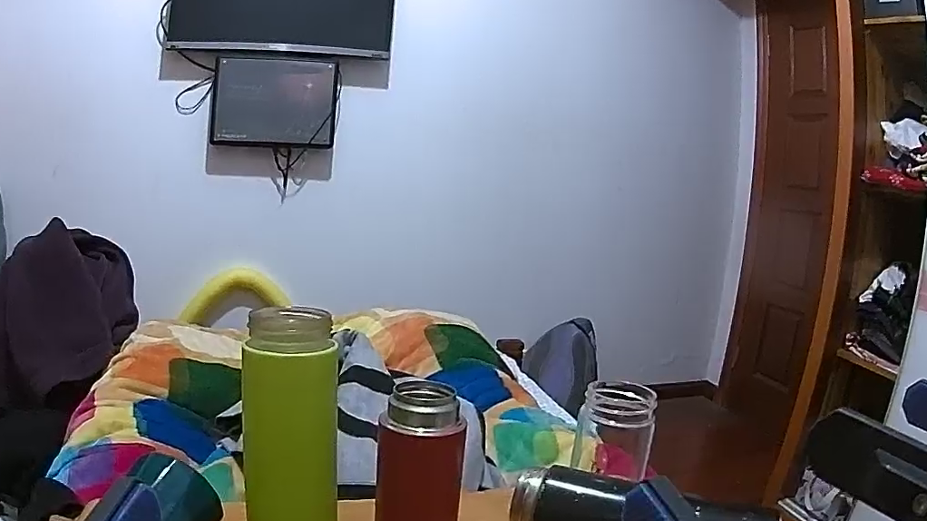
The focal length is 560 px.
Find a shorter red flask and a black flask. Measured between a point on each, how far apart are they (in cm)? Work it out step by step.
Shorter red flask: pixel (418, 477), depth ≈ 36.1 cm
Black flask: pixel (570, 514), depth ≈ 37.9 cm
Gap in the image plane ≈ 12.0 cm
Depth gap = 37.9 - 36.1 = 1.8 cm
Distance = √(gap in the image plane² + depth gap²) = √(12.0² + 1.8²) = 12.1 cm
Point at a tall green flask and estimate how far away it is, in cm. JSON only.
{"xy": [291, 455], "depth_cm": 33.7}
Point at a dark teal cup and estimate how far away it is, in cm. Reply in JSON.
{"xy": [180, 518], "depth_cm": 32.3}
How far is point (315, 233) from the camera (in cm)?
187.3
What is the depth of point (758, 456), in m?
1.901
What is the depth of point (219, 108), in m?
1.623
